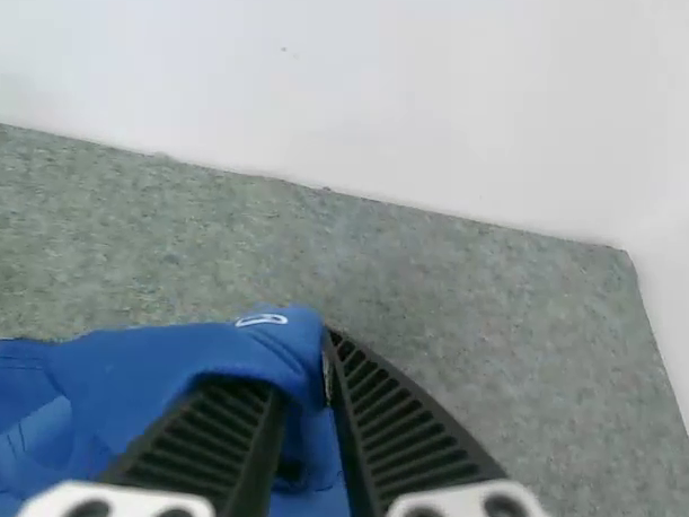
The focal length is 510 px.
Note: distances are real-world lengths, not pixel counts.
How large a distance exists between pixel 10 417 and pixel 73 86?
0.782ft

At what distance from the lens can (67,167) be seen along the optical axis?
39.6cm

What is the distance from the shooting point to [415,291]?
0.43 m

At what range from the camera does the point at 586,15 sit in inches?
13.24

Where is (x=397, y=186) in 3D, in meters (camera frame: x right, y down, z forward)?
(0.049, -0.066, 0.473)

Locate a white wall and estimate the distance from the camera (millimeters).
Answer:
[343, 86], 385 millimeters

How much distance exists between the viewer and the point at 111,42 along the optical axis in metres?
0.35

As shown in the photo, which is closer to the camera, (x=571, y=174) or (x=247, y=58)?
(x=247, y=58)

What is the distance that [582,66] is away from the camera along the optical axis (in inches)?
14.55

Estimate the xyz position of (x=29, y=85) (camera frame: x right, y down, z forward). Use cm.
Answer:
(-23.7, -13.0, 38.2)

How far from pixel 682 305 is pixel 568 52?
281 mm

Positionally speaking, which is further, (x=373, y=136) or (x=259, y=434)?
(x=373, y=136)

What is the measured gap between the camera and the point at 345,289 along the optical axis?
0.41 metres

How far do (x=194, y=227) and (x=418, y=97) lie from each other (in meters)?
0.20

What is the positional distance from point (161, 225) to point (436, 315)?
233 mm

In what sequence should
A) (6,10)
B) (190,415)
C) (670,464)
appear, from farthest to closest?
(670,464) > (6,10) > (190,415)

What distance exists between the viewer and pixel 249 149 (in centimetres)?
43.4

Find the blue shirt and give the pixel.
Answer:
(127, 378)

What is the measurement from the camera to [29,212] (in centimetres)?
37.0
